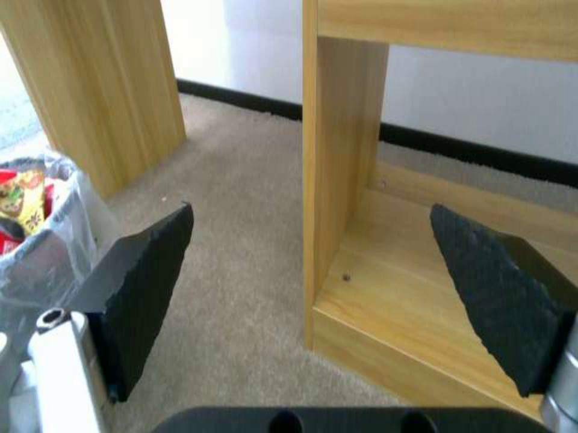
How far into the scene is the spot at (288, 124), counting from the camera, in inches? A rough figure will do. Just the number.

42

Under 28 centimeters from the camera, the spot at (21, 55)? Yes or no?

no

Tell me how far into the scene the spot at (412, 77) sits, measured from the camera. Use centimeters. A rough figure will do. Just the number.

84

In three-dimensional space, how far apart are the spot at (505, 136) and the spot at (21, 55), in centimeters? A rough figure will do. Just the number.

117

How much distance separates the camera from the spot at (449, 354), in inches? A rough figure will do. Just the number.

16

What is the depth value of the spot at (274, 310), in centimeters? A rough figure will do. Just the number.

58

